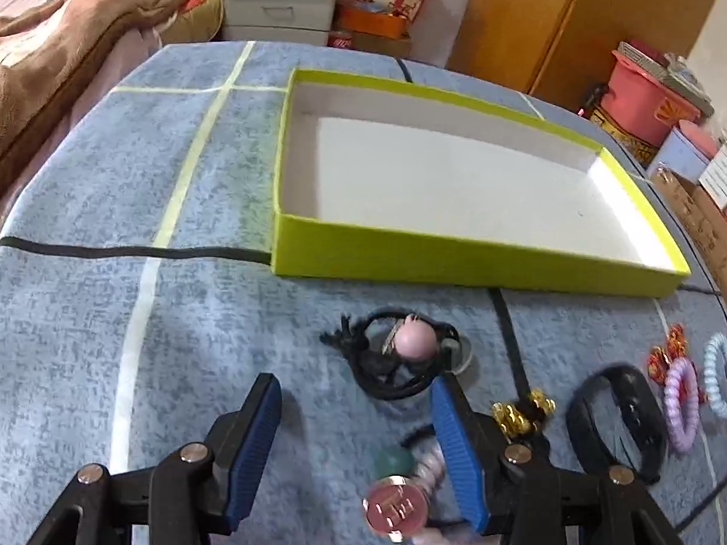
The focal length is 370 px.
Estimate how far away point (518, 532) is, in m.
0.052
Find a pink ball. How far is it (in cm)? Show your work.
Position in the image: (417, 344)
Edge pixels: (396, 333), (438, 350)
Apparent span = sqrt((438 - 396)^2 + (350 - 333)^2) = 45 px
Real span ≈ 1.6 cm
Distance = focal length * real span / apparent span = 370 * 1.6 / 45 = 13.2 cm
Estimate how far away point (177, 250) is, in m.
0.146
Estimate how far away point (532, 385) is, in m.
0.144
